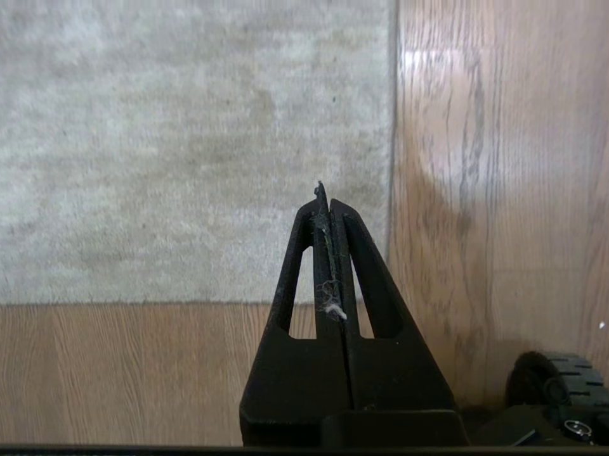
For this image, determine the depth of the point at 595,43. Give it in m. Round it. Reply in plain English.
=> I'd estimate 0.54 m.
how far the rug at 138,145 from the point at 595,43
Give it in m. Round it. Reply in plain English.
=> approx 0.61 m
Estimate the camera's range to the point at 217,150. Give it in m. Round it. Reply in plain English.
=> Approximately 0.54 m.
